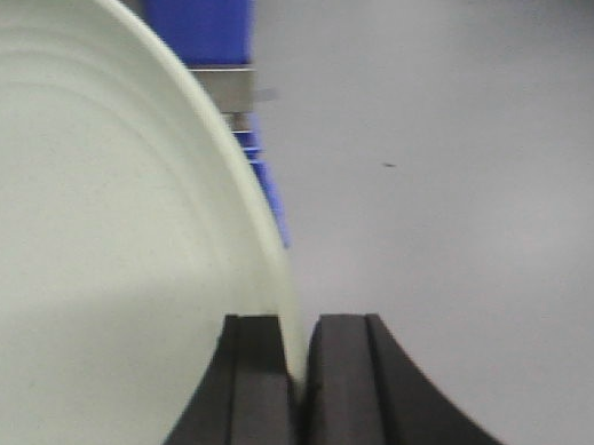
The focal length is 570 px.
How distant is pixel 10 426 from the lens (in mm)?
163

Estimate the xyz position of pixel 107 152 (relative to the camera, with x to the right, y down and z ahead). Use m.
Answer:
(-0.049, -0.018, 0.147)

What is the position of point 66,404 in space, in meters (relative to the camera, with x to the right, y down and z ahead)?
(-0.062, 0.049, 0.157)

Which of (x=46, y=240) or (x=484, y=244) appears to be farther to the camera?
(x=484, y=244)

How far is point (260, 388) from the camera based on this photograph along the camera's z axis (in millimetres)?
91

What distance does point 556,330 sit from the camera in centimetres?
118.6

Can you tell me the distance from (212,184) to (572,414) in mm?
1471

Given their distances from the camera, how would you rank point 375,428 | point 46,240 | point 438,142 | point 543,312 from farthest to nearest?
point 438,142 > point 543,312 > point 46,240 > point 375,428

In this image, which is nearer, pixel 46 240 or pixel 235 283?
pixel 235 283

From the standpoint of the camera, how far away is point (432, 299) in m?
1.305

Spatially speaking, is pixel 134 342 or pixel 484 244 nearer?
pixel 134 342

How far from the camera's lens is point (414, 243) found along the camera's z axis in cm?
143.9

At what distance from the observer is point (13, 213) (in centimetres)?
16.2

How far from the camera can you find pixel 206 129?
0.121m

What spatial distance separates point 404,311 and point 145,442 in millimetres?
1180

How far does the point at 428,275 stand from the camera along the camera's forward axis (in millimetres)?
1377

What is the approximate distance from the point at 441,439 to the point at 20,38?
14.1cm

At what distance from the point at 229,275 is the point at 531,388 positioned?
51.18 inches

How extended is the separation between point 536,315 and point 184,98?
1259 millimetres

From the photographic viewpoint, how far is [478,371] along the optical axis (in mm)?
1179

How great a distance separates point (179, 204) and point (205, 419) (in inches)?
2.64

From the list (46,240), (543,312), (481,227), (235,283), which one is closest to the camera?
(235,283)

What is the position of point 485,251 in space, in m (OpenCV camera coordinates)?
(0.477, 0.072, 1.432)
